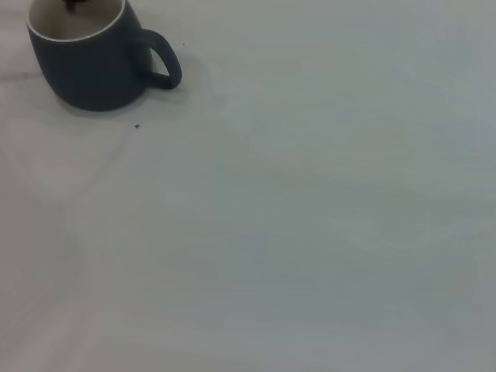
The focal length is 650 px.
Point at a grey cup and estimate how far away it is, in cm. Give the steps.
Pixel: (87, 53)
Opposite edges: (87, 2), (123, 106)
Size in pixels = sqrt((123 - 87)^2 + (106 - 2)^2) = 110 px
Physical size: about 8.9 cm
Distance from the camera = focal length * physical size / size in pixels = 650 * 8.9 / 110 = 52.6 cm
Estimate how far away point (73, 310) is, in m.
0.487
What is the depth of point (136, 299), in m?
0.492
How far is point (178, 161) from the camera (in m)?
0.555
